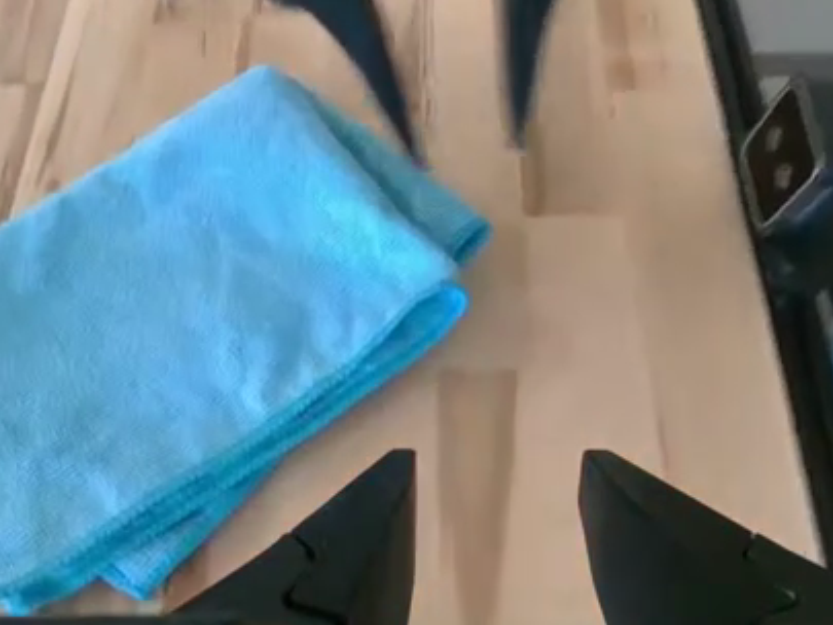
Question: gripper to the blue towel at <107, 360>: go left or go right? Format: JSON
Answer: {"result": "left"}

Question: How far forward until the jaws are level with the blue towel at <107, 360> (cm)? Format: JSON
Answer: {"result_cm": 12.9}

